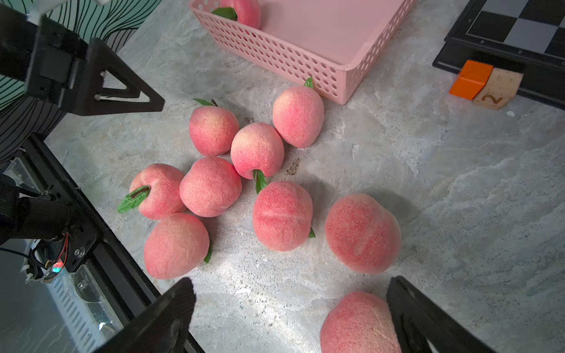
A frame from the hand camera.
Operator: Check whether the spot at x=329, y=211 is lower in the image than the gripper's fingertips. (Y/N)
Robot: N.
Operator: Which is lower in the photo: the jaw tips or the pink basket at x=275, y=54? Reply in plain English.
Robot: In the photo, the jaw tips appear lower than the pink basket at x=275, y=54.
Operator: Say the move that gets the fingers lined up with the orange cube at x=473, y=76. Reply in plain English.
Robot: Getting the TCP in line with the orange cube at x=473, y=76 takes 0.232 m to the right and 0.080 m up.
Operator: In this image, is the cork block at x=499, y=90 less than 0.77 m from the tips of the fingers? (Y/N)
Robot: Y
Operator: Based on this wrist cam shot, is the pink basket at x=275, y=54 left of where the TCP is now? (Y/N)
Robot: Y
